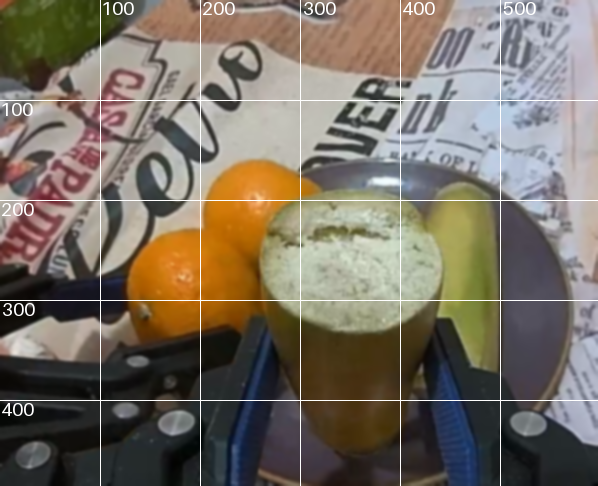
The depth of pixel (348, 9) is 42.3 cm.
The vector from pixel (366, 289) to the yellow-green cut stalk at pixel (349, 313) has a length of 0.6 cm.
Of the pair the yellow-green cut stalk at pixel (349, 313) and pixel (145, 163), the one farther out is pixel (145, 163).
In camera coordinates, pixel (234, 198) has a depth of 20.6 cm.
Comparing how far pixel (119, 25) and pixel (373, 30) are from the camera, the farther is pixel (119, 25).
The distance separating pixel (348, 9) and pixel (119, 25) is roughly 141.0 cm.
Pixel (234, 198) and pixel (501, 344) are 13.1 cm apart.
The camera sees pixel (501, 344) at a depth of 19.3 cm.
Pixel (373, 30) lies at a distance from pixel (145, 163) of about 23.1 cm.
